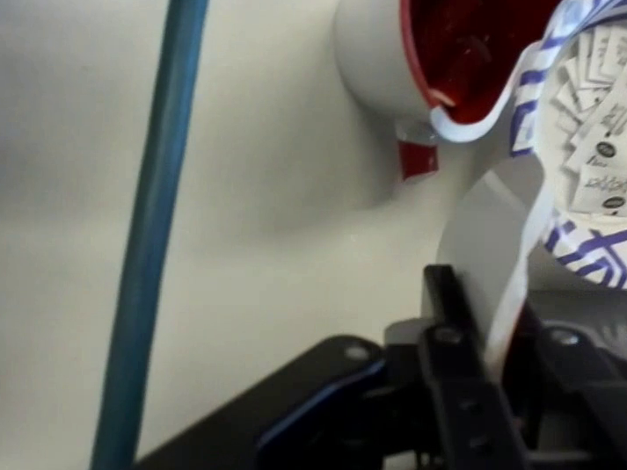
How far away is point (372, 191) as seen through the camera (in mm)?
303

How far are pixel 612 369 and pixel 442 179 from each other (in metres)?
0.204

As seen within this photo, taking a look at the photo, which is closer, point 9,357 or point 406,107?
point 406,107

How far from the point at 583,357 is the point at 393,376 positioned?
1.40 inches

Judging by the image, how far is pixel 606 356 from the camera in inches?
4.71

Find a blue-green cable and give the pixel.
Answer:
(152, 190)

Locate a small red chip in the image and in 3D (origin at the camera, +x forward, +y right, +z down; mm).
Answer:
[419,162], at (277, 46, -32)

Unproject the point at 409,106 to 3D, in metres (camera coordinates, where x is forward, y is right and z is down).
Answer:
(0.221, 0.033, -0.044)

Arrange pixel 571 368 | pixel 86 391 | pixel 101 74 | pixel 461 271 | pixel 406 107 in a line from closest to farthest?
pixel 571 368 < pixel 461 271 < pixel 406 107 < pixel 101 74 < pixel 86 391

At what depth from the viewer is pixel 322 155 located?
0.293 meters

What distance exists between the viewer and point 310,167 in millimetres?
294

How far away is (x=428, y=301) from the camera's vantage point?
6.03 inches

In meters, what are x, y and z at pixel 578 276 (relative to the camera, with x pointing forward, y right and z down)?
(0.328, 0.138, 0.022)

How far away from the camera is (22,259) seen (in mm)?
274

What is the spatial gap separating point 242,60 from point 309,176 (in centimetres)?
5.8

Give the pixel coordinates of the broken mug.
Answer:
(370, 57)

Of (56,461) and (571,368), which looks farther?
(56,461)

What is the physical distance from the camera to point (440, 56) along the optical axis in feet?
0.904

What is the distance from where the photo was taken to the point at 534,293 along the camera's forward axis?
0.322m

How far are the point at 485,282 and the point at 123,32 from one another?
0.617ft
